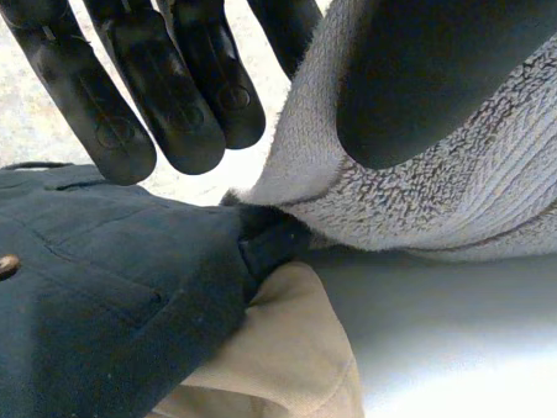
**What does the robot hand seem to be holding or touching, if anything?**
A fluffy grey towel-like cloth

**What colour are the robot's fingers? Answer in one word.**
Black

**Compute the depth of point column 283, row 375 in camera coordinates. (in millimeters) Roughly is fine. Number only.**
163

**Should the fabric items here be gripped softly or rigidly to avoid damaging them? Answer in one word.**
Softly

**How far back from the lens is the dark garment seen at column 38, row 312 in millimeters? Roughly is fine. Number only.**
147

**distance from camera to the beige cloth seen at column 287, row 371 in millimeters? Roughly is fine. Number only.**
164

